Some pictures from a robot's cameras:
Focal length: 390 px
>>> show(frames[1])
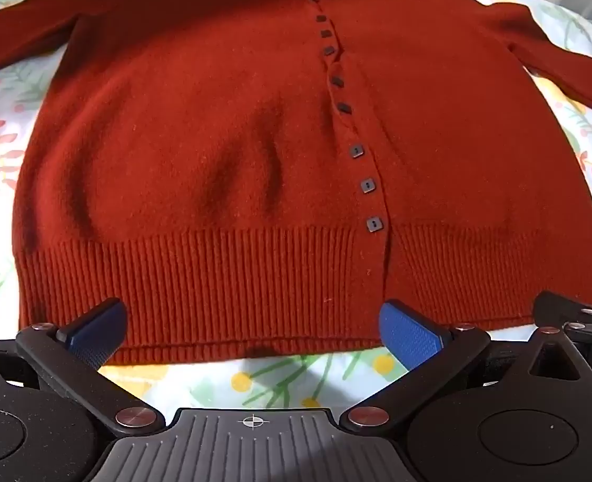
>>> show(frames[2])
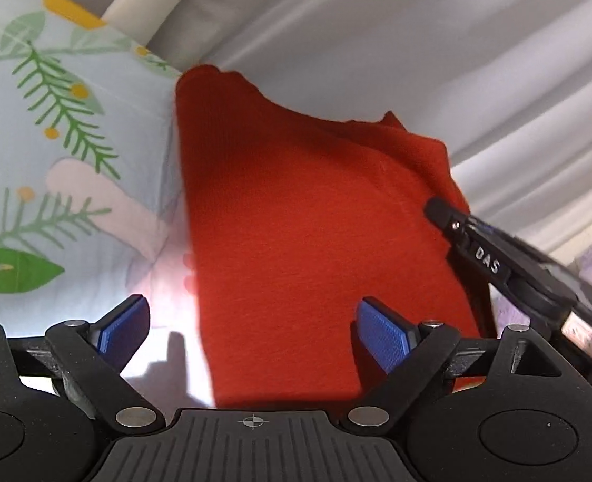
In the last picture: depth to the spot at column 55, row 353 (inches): 3.0
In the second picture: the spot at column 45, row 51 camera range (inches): 8.2
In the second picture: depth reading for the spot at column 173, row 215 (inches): 9.5
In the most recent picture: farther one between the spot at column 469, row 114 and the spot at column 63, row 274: spot at column 469, row 114
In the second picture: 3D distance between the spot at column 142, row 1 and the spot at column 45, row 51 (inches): 4.2
